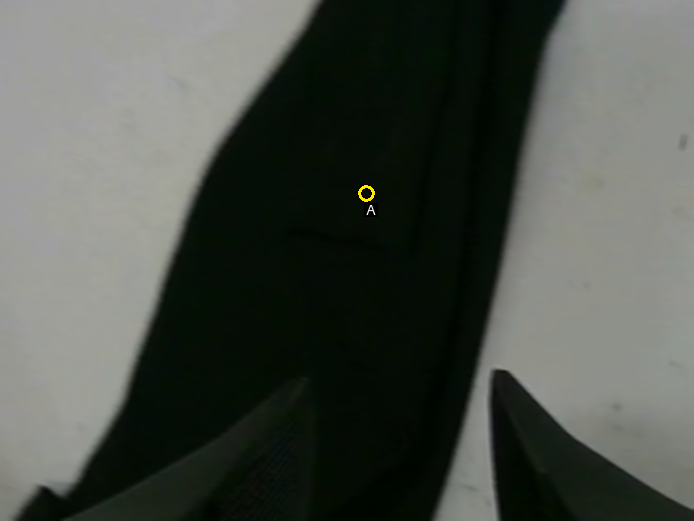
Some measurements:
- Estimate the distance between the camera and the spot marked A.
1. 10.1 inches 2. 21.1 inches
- 1. 10.1 inches
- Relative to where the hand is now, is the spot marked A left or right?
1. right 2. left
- 2. left
